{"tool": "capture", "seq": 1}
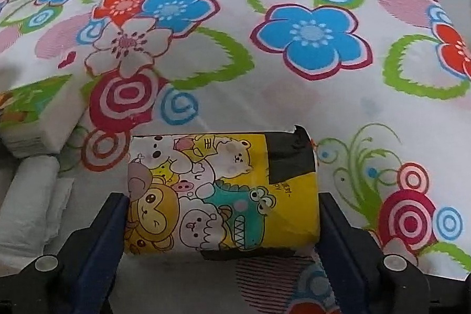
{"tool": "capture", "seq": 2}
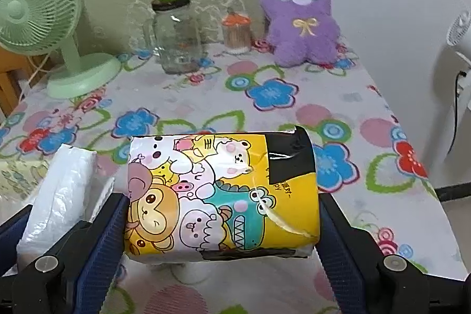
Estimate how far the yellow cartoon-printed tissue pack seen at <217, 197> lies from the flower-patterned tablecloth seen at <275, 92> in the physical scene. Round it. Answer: I'd say 0.42 m.
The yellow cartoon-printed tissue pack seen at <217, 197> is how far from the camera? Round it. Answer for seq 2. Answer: The yellow cartoon-printed tissue pack seen at <217, 197> sits about 0.11 m away.
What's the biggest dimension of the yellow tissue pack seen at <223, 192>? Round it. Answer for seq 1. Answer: I'd put the yellow tissue pack seen at <223, 192> at 0.07 m.
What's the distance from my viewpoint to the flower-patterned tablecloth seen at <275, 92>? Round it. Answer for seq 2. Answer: Around 0.52 m.
